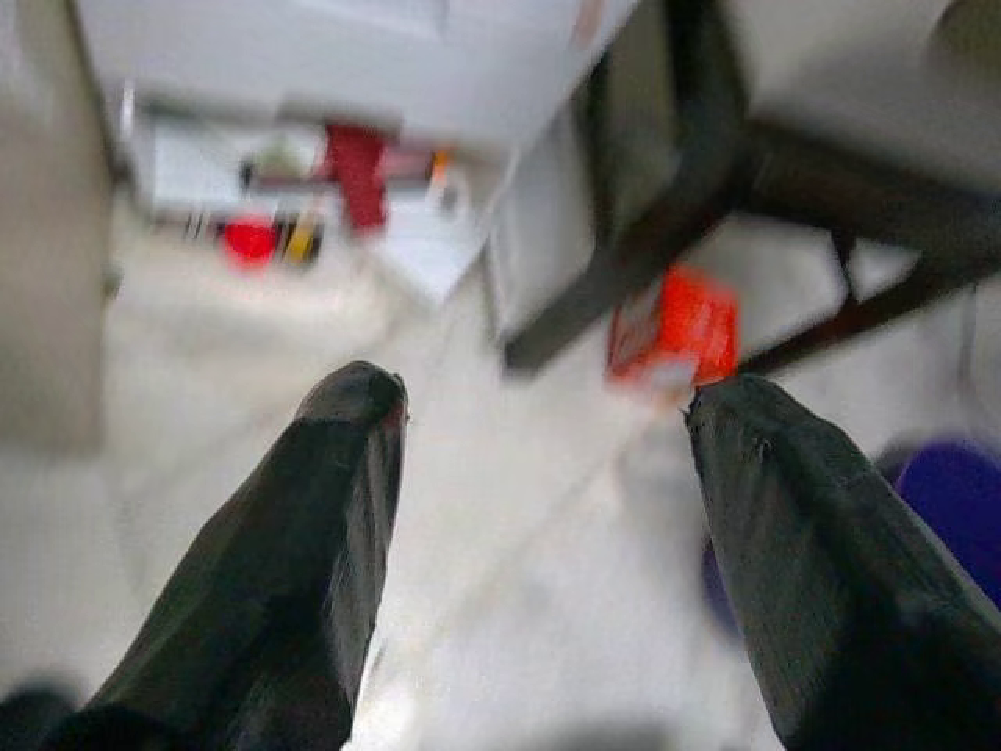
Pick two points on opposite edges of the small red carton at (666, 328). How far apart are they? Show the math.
True span ≈ 15.6 cm
Edges: (612, 328), (737, 328)
Span in the image = 737 - 612 = 125 px
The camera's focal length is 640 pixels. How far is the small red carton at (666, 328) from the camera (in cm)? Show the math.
Depth = focal length × true span / span in the image = 640 × 15.6 / 125 = 79.9 cm
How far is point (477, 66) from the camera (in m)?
0.548
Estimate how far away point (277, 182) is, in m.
0.692
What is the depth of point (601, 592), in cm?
75.8
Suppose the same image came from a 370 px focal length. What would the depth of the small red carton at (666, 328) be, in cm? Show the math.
Depth = focal length × true span / span in the image = 370 × 15.6 / 125 = 46.2 cm
